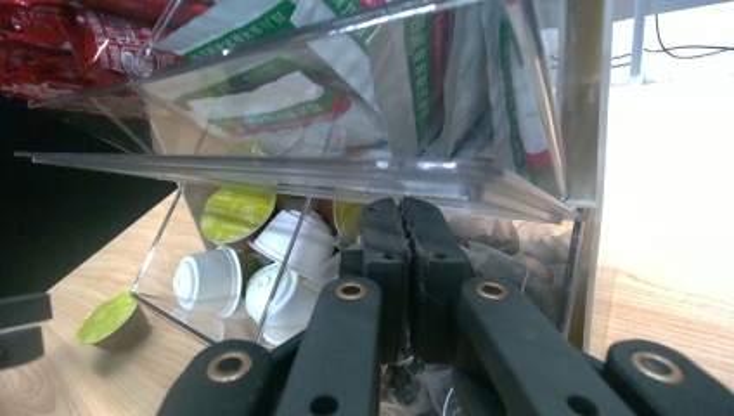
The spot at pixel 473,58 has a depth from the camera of 10.4 cm.
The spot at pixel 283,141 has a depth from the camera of 14.8 cm.
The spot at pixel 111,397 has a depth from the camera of 29.3 cm.
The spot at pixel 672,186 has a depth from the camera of 27.3 cm.
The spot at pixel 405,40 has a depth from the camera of 8.6 cm.
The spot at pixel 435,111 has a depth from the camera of 11.5 cm.
